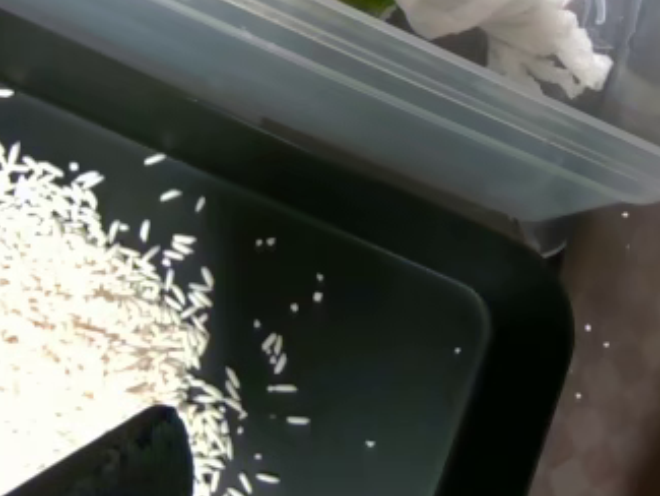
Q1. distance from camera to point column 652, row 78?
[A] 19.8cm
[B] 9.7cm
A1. [A]

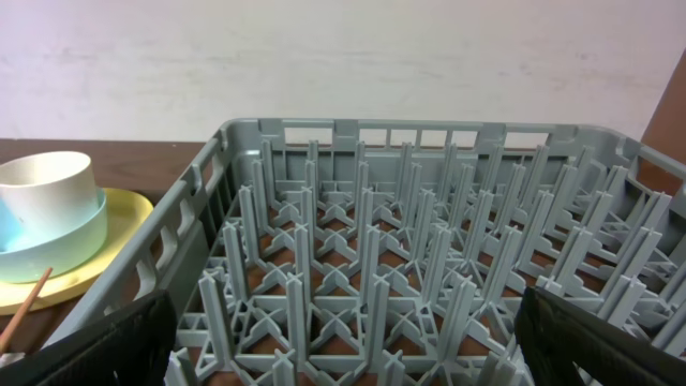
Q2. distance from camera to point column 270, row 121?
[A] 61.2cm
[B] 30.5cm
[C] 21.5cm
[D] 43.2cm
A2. [D]

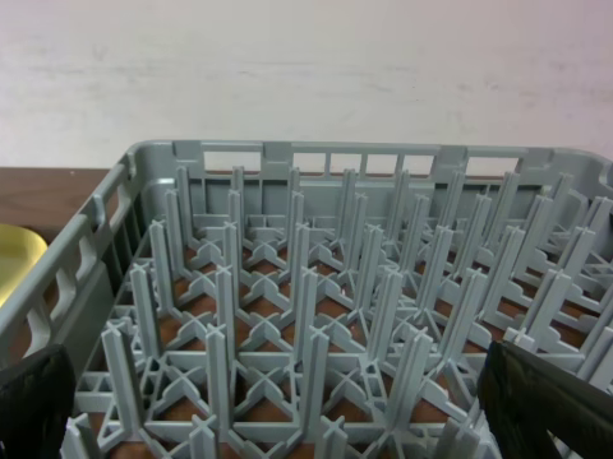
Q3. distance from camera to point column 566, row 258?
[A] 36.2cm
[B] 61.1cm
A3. [A]

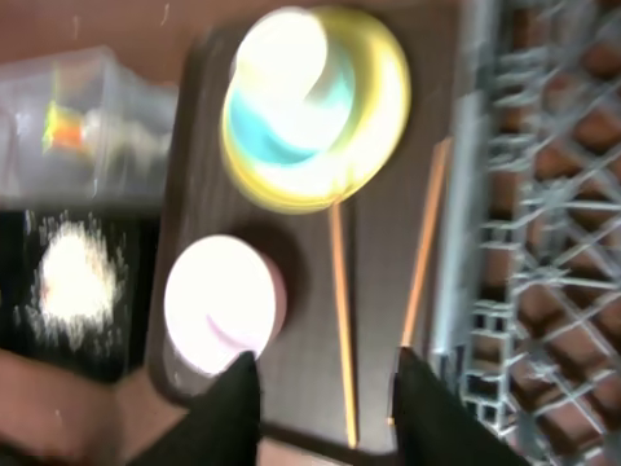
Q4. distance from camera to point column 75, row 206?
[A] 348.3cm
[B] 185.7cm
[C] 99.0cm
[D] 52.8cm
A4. [D]

